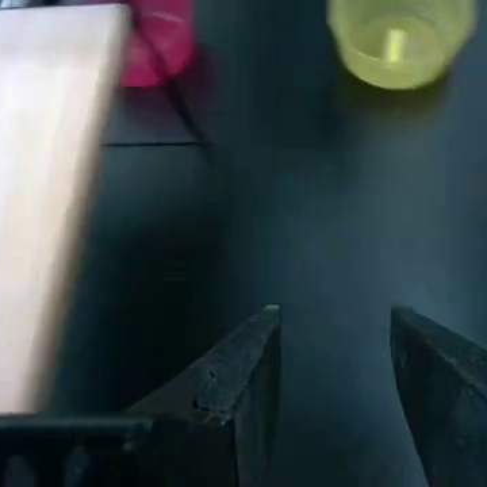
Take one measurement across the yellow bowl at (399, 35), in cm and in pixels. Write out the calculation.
Actual span ≈ 10.7 cm
Edges: (337, 44), (463, 44)
Span in the image = 463 - 337 = 126 px
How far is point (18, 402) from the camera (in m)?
0.194
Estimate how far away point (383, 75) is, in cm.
39.0
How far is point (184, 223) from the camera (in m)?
0.378
